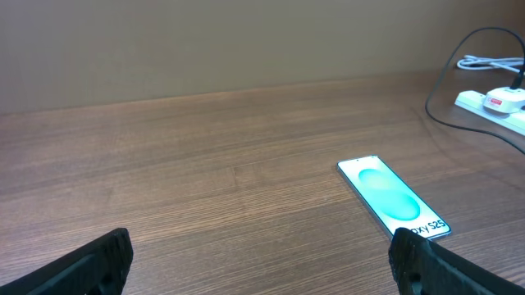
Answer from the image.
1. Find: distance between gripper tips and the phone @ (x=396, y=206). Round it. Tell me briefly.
My estimate: 28 cm.
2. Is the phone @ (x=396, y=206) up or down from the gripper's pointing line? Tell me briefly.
Go down.
